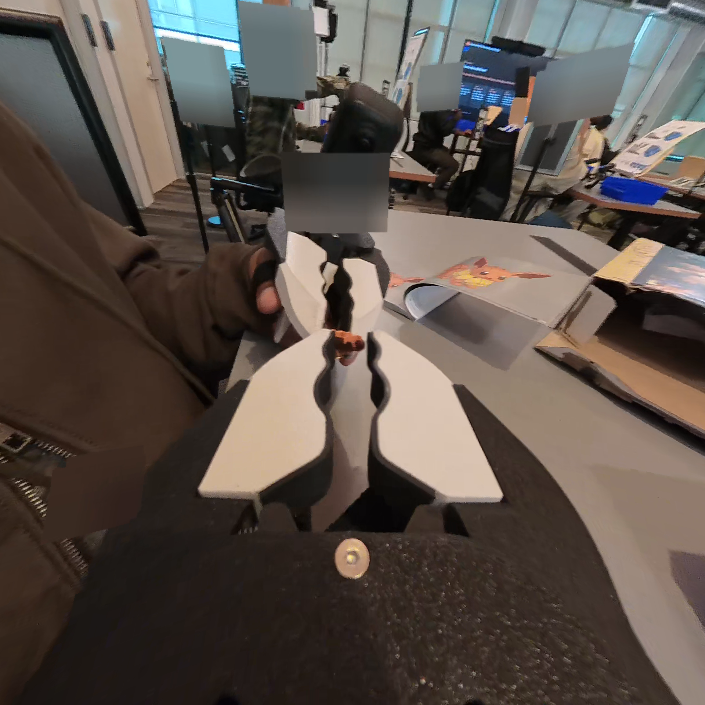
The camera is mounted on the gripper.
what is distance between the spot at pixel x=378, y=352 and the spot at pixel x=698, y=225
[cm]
Roughly 465.0 cm in a straight line.
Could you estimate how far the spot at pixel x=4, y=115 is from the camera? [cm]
23.6 cm from the camera.
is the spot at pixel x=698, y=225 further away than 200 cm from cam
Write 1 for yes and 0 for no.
1
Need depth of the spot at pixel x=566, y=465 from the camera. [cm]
I'd estimate 23.1 cm.
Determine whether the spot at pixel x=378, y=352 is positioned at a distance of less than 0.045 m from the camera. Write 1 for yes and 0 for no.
0
